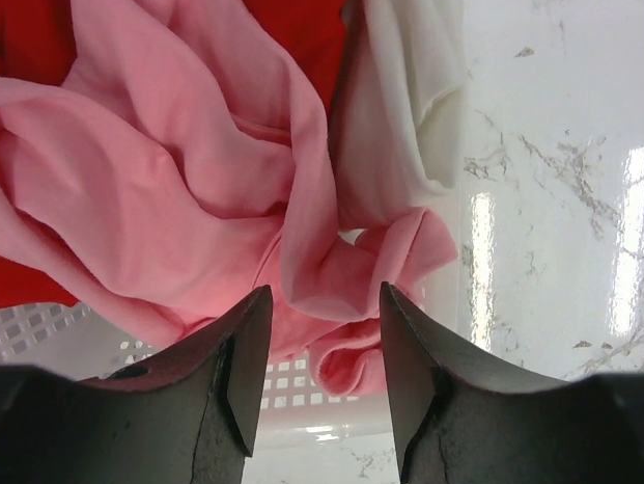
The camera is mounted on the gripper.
Is the surface at (595, 119) farther from the camera than the surface at (376, 30), or is it the other way around?
Answer: the surface at (595, 119)
what is distance of the surface at (259, 80) to the camera
No need to be exact.
Answer: 7 inches
how far away is the surface at (399, 256) from the camera in this shot
No need to be exact.
Answer: 6 inches
Let me check the distance from the surface at (423, 72) to the surface at (376, 30). No need to be exact.
Answer: 1 inch
How much is the distance from the surface at (595, 119) to the surface at (147, 90)? No need to be exact.
Answer: 11 inches
Measure the straight-line distance from the surface at (399, 256) to the surface at (259, 80). No need to be exact.
Answer: 4 inches
How far away does the surface at (423, 72) sit from the point where this was shot? No need to be exact.
Answer: 6 inches
